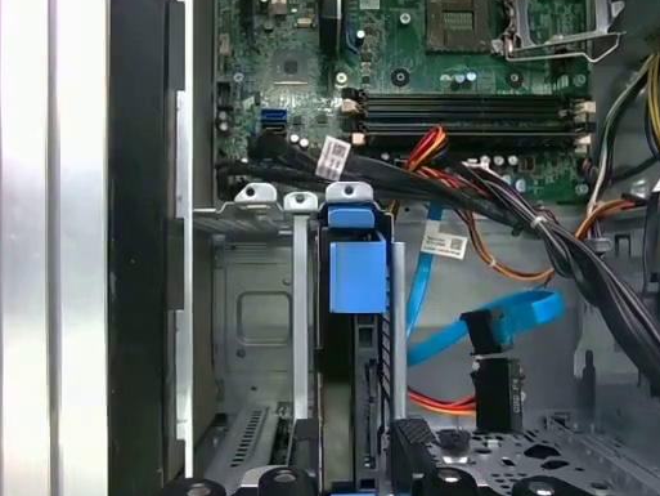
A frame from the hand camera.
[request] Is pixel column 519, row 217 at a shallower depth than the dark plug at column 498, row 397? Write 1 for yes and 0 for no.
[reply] 0
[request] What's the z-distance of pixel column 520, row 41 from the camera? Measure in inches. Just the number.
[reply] 13.0
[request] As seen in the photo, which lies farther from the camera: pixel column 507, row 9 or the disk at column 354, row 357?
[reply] pixel column 507, row 9
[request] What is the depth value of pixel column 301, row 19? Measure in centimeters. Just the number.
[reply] 32.8
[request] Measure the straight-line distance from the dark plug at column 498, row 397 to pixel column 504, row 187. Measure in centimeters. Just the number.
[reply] 14.1
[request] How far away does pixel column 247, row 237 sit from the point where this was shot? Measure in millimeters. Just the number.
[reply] 330
